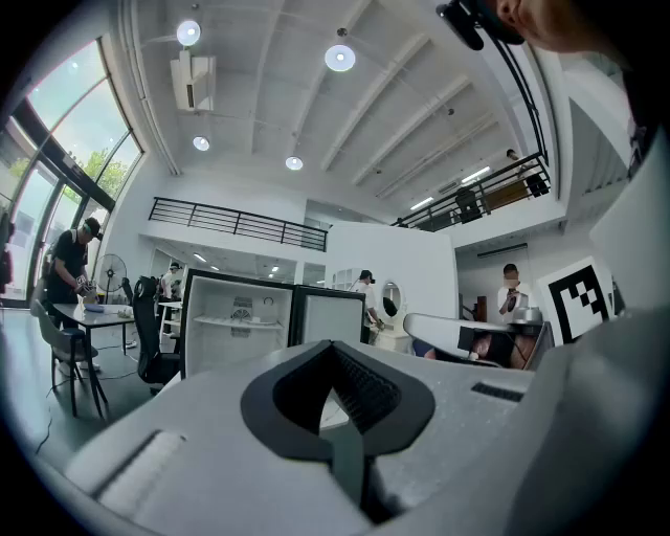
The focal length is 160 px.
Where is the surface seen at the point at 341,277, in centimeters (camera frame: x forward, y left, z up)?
(376.4, -16.9, -27.9)

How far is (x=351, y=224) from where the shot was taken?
3930 millimetres

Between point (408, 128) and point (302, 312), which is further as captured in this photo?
point (408, 128)

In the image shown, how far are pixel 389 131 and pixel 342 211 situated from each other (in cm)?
327.4

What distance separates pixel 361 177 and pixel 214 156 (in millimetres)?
5187

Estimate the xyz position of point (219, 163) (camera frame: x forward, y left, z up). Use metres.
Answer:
(3.830, 3.663, 3.263)

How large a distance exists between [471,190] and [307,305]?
15.523 ft

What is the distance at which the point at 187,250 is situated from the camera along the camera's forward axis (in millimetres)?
3572

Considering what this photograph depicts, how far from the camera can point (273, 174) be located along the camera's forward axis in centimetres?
468.6

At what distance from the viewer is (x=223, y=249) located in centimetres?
375.1

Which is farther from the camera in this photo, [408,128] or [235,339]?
[408,128]

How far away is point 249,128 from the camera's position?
328.4 cm

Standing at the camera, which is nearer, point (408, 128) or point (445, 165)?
point (408, 128)

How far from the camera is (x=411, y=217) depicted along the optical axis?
4152 mm

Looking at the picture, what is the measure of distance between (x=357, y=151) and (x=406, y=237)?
3.929 m

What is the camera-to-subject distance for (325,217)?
573.5 centimetres

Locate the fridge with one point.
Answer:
(230,326)

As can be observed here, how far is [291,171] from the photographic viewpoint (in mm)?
4988
